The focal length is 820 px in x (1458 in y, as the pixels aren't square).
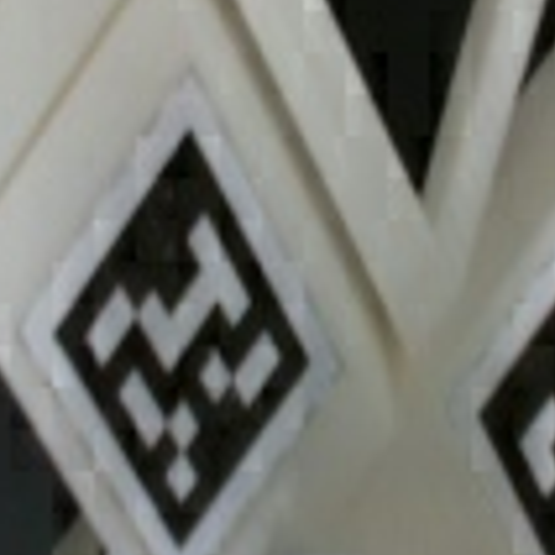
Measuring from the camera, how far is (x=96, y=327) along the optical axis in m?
0.091

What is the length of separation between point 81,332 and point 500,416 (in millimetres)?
47

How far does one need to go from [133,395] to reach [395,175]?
33 millimetres

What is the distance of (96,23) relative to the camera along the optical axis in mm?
87

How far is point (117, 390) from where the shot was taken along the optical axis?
0.092m

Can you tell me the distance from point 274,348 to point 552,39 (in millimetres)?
115

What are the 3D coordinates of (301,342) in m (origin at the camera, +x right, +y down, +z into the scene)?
(0.003, 0.004, 0.091)

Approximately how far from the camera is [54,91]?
0.088 m

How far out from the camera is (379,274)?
97 mm

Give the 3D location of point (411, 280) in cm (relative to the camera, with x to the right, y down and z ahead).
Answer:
(1.6, 0.0, 9.7)

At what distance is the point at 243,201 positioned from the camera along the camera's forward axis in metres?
0.089

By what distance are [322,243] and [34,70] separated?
31 mm

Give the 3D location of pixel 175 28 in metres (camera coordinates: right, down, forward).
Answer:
(-0.010, -0.014, 0.087)

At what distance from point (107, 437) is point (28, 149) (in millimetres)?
19

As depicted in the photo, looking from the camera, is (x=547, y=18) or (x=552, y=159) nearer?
(x=552, y=159)

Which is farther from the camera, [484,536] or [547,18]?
[547,18]

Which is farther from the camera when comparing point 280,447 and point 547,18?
point 547,18

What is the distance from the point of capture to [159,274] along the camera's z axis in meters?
0.090

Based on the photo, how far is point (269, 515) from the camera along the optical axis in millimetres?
95

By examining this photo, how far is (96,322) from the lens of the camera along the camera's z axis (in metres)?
0.091
